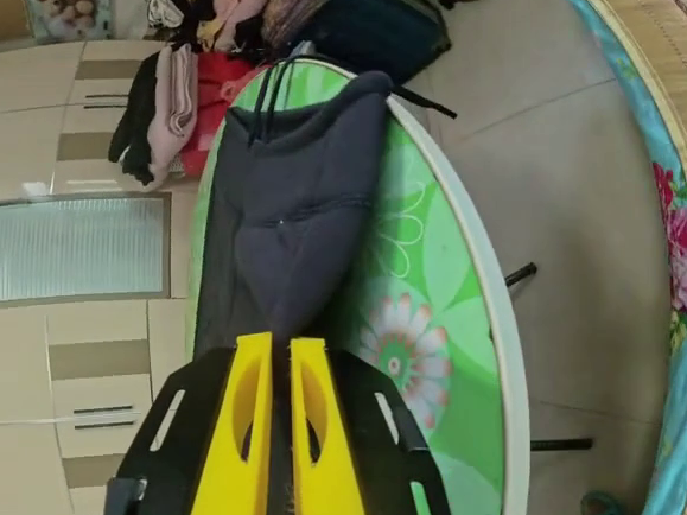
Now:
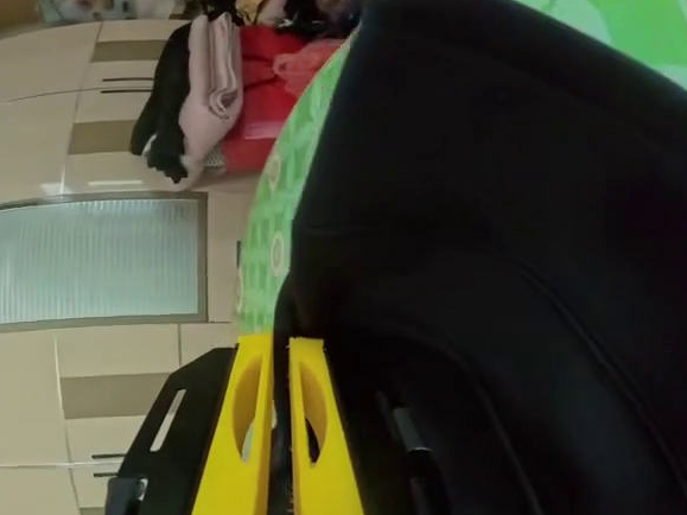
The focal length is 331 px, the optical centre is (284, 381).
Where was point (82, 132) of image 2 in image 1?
[68, 141]
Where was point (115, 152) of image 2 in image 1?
[96, 159]
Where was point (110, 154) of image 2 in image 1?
[92, 161]
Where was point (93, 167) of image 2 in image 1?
[76, 171]
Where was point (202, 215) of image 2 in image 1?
[167, 211]
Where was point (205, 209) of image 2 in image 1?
[170, 206]
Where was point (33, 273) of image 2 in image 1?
[26, 259]
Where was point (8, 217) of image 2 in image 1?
[5, 212]
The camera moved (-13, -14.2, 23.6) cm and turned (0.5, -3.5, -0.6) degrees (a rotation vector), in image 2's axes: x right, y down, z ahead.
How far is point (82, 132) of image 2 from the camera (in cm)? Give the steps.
Same point in image 1: (68, 141)
Lens distortion: too large to triangulate
Depth ≈ 100.0 cm
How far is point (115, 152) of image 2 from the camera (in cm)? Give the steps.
Same point in image 1: (96, 159)
Lens distortion: too large to triangulate
Depth ≈ 106.7 cm
